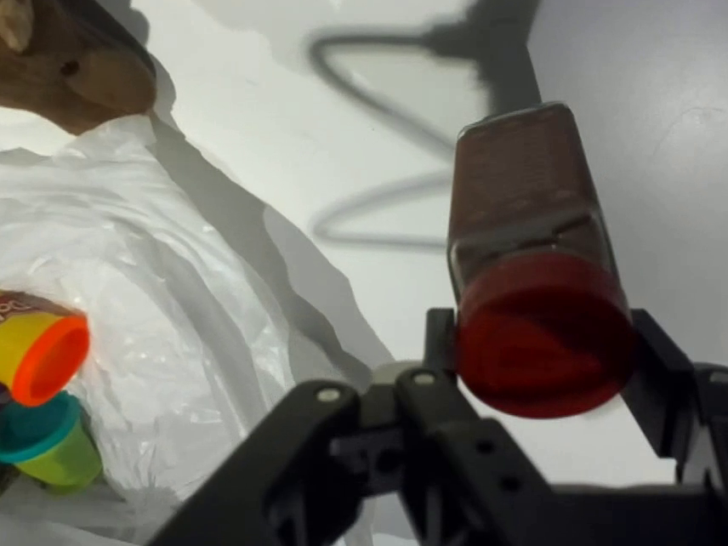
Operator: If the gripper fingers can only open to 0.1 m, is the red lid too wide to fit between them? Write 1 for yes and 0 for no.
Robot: 0
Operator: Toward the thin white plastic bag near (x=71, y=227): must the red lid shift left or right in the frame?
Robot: left
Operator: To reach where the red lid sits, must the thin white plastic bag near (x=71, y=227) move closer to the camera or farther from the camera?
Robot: closer
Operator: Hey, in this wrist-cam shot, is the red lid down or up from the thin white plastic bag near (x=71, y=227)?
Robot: down
